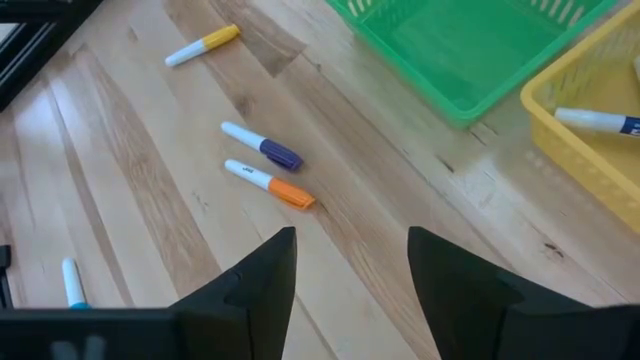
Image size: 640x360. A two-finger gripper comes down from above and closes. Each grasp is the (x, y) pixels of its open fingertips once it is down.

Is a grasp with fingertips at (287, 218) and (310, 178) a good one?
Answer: Yes

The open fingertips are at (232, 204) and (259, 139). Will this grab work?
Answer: No

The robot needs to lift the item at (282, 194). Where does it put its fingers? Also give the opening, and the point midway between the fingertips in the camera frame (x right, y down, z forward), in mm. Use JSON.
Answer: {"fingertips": [[284, 214], [304, 176]], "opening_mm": 32, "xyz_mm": [-20, 10, 249]}

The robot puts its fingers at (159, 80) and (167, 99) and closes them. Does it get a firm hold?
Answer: No

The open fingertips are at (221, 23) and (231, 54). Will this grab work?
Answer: Yes

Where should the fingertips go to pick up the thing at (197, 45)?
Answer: [[225, 21], [226, 57]]

